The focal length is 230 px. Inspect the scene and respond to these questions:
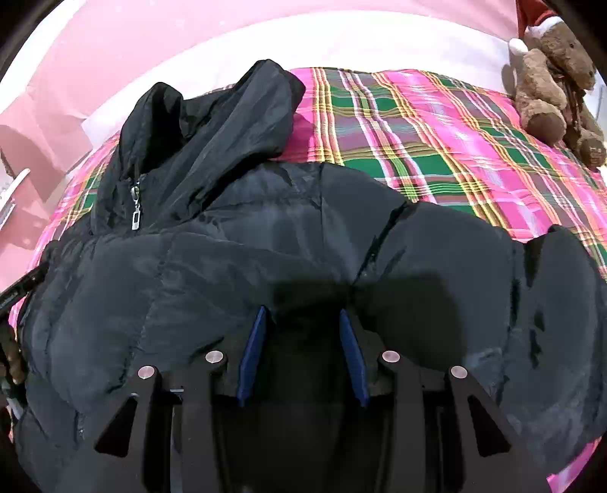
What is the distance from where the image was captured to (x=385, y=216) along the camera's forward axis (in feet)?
0.422

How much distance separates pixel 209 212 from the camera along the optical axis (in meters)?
0.146

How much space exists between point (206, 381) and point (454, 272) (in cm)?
11.5

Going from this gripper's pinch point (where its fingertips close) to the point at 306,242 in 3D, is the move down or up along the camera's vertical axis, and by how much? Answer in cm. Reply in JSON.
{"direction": "up", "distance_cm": 4.3}

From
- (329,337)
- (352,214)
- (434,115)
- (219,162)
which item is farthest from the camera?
(434,115)

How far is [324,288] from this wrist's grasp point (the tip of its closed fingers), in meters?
0.028

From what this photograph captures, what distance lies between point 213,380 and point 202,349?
0.136 feet

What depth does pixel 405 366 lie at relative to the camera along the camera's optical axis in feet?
0.221

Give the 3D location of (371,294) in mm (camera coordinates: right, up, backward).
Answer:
(34, -19, -110)

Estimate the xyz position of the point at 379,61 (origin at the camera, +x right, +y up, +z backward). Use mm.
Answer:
(185, 465, -395)

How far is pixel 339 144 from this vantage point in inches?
9.68

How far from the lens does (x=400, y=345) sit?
9.3 cm

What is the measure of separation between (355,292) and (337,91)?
15.18 inches

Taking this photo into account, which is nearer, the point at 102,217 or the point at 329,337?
the point at 329,337

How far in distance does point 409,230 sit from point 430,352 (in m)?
0.067

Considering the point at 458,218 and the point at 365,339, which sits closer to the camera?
the point at 365,339

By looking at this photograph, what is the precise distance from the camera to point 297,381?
9.3 centimetres

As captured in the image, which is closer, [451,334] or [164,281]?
[451,334]

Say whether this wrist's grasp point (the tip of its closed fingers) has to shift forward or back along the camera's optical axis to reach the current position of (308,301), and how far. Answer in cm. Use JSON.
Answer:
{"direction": "back", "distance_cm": 1.9}

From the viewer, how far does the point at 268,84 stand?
16.7cm

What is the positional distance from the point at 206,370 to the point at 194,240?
0.083 metres

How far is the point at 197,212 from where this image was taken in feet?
0.502

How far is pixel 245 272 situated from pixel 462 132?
0.351 m

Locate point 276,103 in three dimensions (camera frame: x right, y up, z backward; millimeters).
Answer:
(-21, 126, -165)

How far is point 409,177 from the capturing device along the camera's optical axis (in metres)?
0.198

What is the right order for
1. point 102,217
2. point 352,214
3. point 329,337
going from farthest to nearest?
point 102,217, point 352,214, point 329,337

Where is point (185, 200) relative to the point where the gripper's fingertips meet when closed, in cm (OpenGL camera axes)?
(-8.6, 7.7, -2.4)
